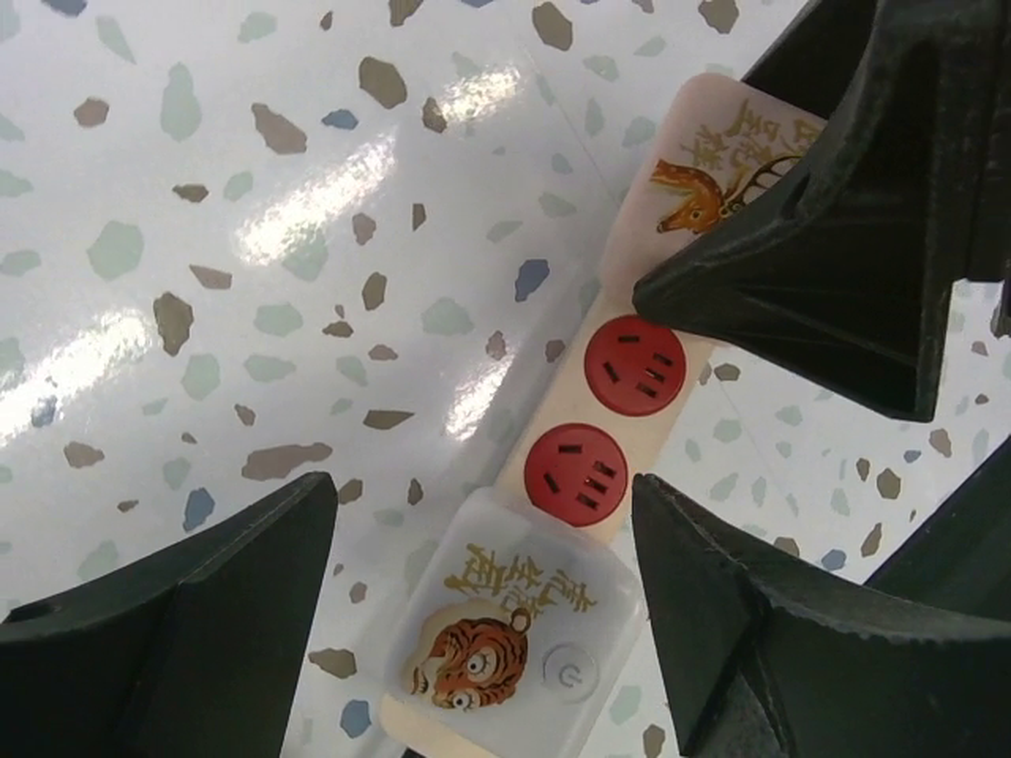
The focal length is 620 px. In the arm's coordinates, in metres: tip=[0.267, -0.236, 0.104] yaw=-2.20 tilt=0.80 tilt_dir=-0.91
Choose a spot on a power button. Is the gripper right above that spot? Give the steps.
Power button: pixel (571, 670)
Spot straight below the gripper: (423, 428)
Gap right in the image ≈ 0.022 m
Gap up in the image ≈ -0.047 m
Image right, in the arm's axes = (cos(yaw), sin(yaw)) = (cos(-2.20), sin(-2.20)) = (-0.589, -0.808)
Image up, in the arm's axes = (-sin(yaw), cos(yaw)) = (0.808, -0.589)
Move = gap right * image right + gap up * image up = 0.022 * (-0.589, -0.808) + (-0.047) * (0.808, -0.589) = (-0.051, 0.010) m
Goal = tip + move = (0.267, -0.236) + (-0.051, 0.010) = (0.216, -0.226) m
Distance to move = sqrt((-0.051)^2 + 0.010^2) = 0.052 m
Lined up (within 0.02 m)? 0.052 >= 0.02, so no
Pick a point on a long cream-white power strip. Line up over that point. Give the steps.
Long cream-white power strip: pixel (729, 138)
Spot straight below the gripper: (423, 428)
Gap right in the image ≈ 0.071 m
Gap up in the image ≈ 0.091 m
Image right, in the arm's axes = (cos(yaw), sin(yaw)) = (cos(-2.20), sin(-2.20)) = (-0.589, -0.808)
Image up, in the arm's axes = (-sin(yaw), cos(yaw)) = (0.808, -0.589)
Move = gap right * image right + gap up * image up = 0.071 * (-0.589, -0.808) + 0.091 * (0.808, -0.589) = (0.032, -0.111) m
Goal = tip + move = (0.267, -0.236) + (0.032, -0.111) = (0.299, -0.347) m
Distance to move = sqrt(0.032^2 + (-0.111)^2) = 0.116 m
Lined up already (within 0.02 m)? 0.116 >= 0.02, so no
